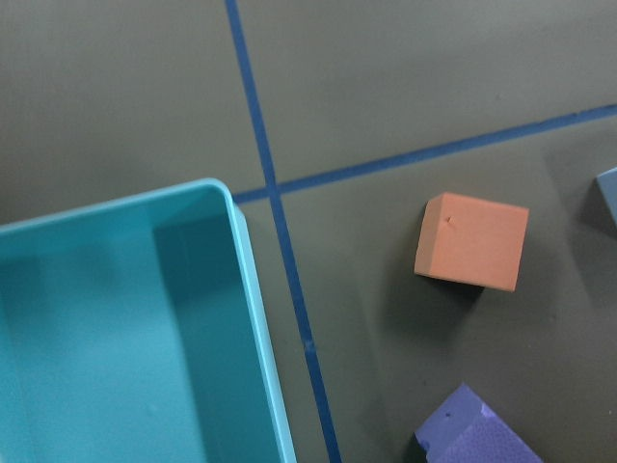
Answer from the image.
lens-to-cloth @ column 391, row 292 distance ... Not in frame
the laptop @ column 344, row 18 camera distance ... No laptop in this image
